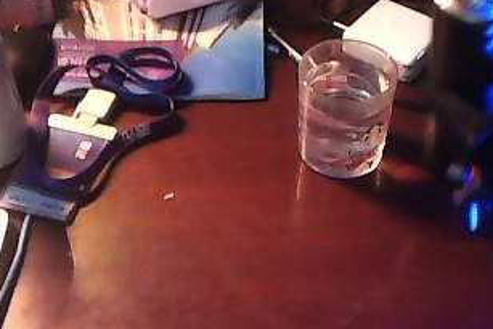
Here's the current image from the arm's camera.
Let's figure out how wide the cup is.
The span of the cup from edge to edge is 2.9 in.
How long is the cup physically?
The length of the cup is about 4.7 in.
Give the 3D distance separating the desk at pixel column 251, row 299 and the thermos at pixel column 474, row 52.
Between the desk and the thermos, the distance is 9.5 in.
